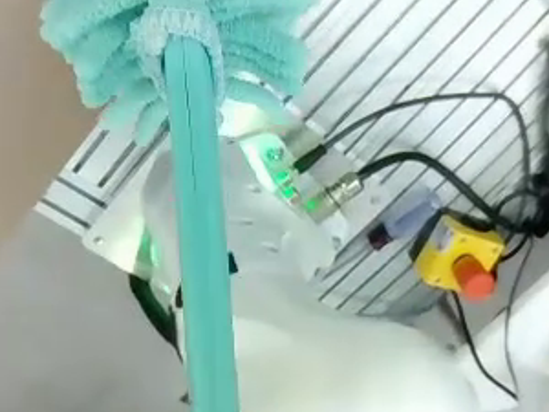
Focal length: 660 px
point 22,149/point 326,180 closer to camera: point 22,149
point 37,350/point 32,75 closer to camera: point 32,75
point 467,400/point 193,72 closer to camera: point 193,72
